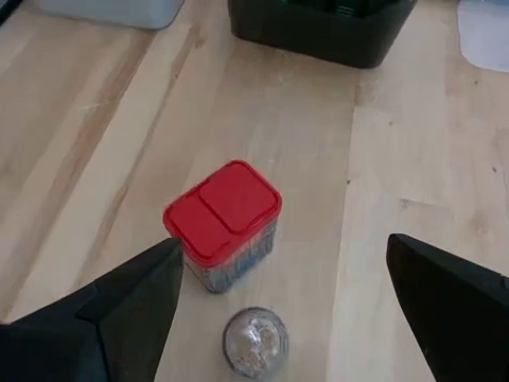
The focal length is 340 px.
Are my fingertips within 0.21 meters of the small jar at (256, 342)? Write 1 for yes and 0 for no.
1
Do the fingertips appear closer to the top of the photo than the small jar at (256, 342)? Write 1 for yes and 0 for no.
1
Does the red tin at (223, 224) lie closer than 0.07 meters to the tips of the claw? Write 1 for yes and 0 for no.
0
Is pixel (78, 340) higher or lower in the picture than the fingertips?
lower
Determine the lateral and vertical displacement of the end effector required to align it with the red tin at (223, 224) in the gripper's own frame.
left: 0.026 meters, down: 0.032 meters
